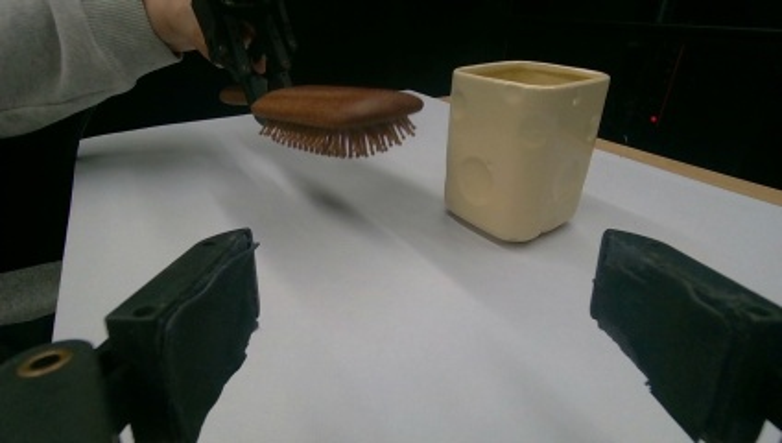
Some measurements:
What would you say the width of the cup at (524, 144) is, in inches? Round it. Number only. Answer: 4
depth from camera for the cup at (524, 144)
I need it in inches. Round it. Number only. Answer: 9
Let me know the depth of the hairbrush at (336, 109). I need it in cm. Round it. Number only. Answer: 26
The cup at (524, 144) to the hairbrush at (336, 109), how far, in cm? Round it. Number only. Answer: 12
